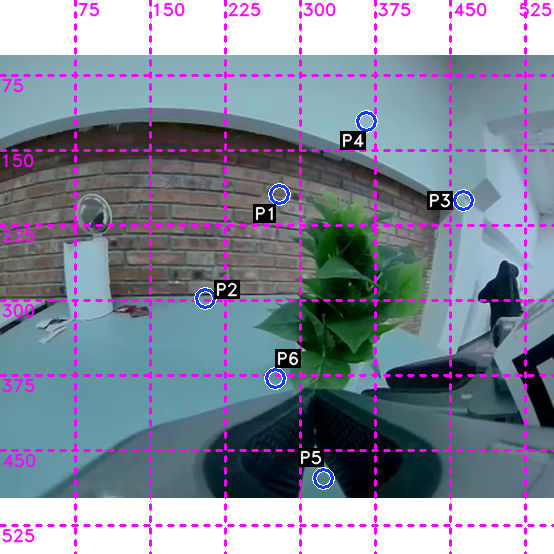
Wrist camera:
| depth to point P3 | 0.907 m |
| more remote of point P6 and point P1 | Point P1 |
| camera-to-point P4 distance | 0.697 m |
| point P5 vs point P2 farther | Point P2 |
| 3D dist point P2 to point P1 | 0.509 m |
